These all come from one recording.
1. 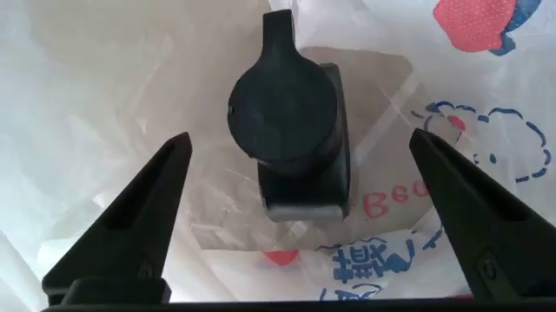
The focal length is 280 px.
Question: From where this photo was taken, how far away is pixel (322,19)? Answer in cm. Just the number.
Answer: 16.7

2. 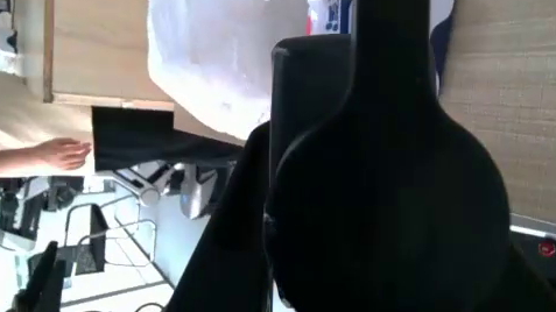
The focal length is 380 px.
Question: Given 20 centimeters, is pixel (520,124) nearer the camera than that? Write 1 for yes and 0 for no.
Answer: 0

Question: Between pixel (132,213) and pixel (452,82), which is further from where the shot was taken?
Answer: pixel (132,213)

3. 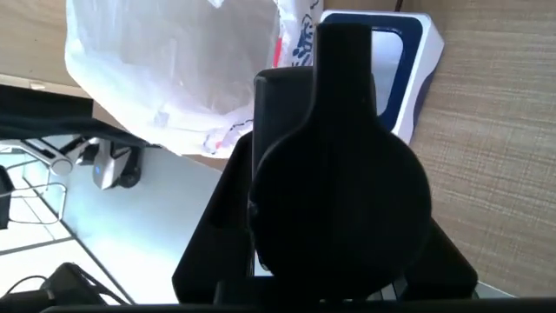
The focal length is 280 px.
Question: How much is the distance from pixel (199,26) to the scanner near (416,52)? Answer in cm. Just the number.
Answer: 32.6

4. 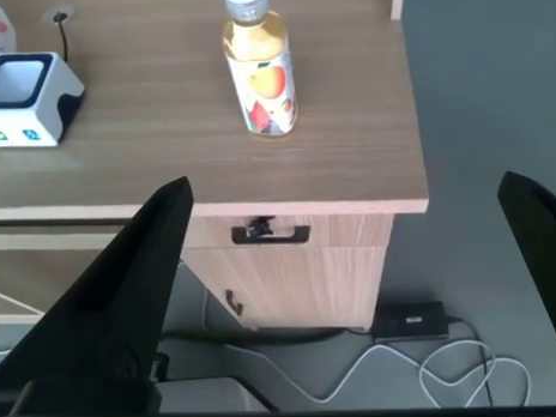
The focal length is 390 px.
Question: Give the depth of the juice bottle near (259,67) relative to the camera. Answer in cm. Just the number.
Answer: 39.5

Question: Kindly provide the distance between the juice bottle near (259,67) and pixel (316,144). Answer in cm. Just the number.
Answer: 12.7

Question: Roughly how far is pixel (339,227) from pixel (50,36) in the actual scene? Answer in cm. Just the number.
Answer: 58.6

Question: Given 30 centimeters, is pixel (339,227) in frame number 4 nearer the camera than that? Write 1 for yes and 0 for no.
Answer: 0

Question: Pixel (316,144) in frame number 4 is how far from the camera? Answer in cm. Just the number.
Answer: 48.4

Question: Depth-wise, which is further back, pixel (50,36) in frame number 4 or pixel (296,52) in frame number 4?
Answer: pixel (50,36) in frame number 4

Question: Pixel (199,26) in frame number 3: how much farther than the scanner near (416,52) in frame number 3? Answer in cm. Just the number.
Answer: 21.5

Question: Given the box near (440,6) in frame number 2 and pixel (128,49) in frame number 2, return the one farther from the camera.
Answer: pixel (128,49) in frame number 2

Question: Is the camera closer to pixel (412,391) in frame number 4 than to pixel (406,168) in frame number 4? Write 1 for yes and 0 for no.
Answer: 0

